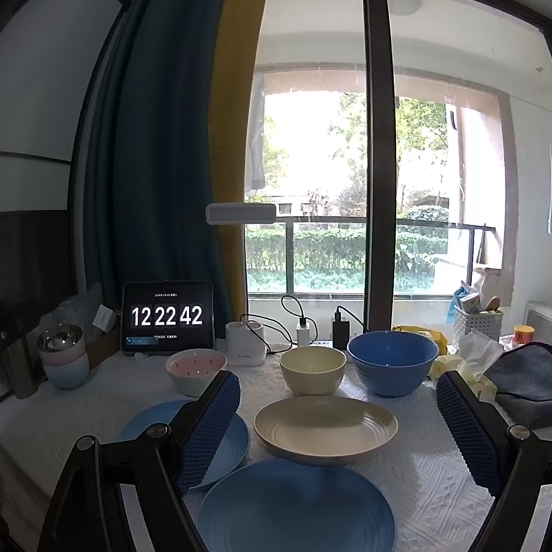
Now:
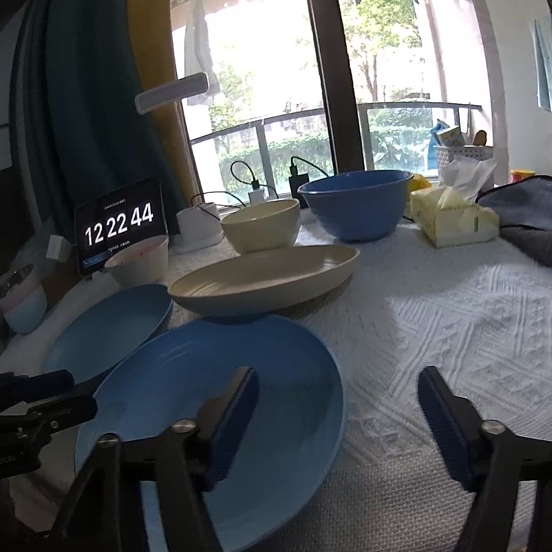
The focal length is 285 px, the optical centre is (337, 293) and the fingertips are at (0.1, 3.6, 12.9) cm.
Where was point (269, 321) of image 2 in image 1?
[337, 469]
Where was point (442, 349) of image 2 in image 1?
[445, 493]
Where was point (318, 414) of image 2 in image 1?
[374, 531]
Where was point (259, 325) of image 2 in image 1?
[330, 471]
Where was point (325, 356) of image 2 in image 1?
[380, 497]
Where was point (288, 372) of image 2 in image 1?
[352, 504]
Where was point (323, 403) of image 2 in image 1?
[377, 525]
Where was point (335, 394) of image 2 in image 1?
[386, 521]
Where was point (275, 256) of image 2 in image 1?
[327, 406]
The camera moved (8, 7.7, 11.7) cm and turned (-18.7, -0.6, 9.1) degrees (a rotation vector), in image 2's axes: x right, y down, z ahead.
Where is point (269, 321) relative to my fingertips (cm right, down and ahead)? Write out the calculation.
Match in image 1: (337, 469)
Lens distortion: too large to triangulate
Depth ≈ 21.1 cm
Right of the camera ≈ -5.2 cm
Down from the camera ≈ 2.1 cm
From the fingertips = (right, down, depth) - fingertips = (-5.2, 2.1, 21.1) - (0.1, 3.6, 12.9) = (-5.3, -1.5, 8.2) cm
Between the fingers? no
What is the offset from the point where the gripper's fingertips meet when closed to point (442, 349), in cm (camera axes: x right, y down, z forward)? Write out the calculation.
Match in image 1: (445, 493)
Lens distortion: too large to triangulate
Depth ≈ 19.0 cm
Right of the camera ≈ 7.5 cm
Down from the camera ≈ 4.0 cm
From the fingertips = (right, down, depth) - fingertips = (7.5, 4.0, 19.0) - (0.1, 3.6, 12.9) = (7.4, 0.4, 6.1) cm
Between the fingers? no
